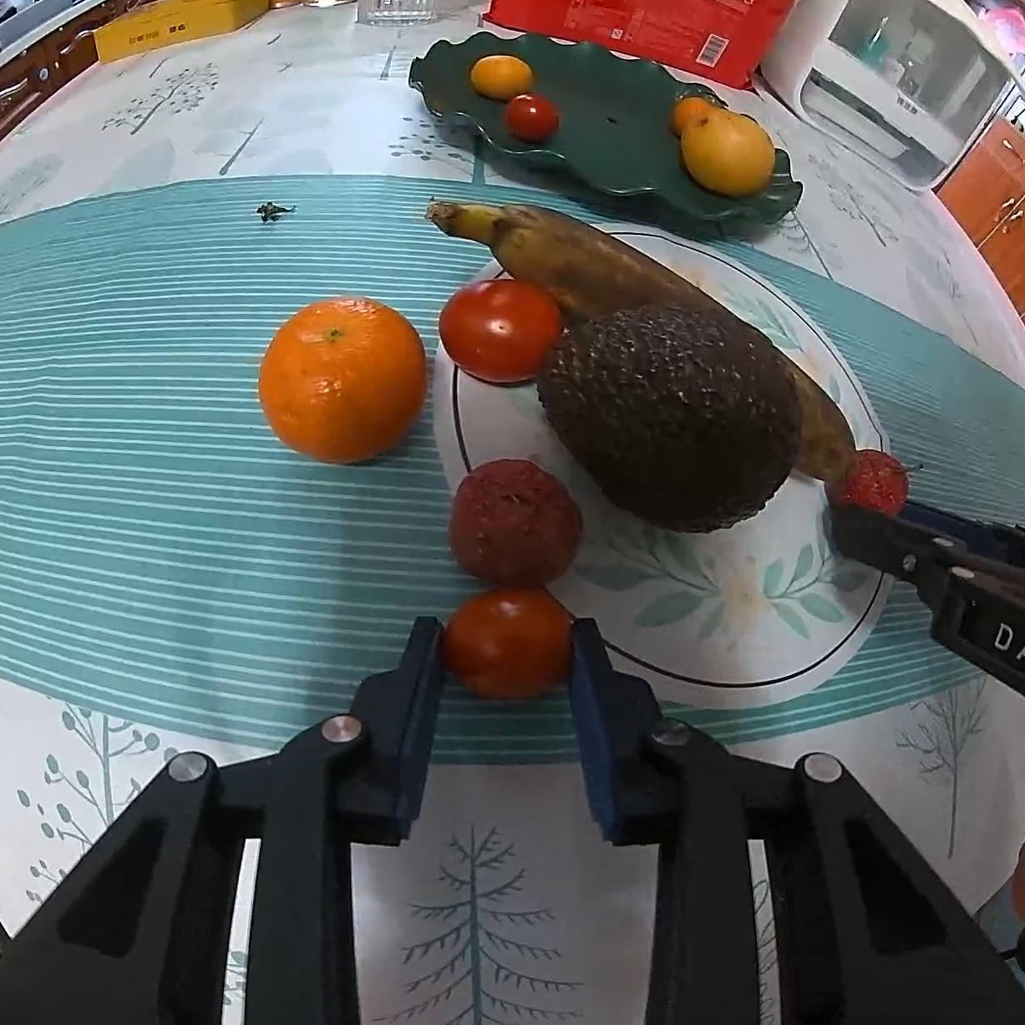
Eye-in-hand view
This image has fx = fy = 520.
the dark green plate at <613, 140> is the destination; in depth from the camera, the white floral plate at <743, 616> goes farther
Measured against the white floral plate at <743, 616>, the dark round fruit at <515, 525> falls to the left in the image.
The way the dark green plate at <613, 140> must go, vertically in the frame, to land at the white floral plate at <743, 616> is down.
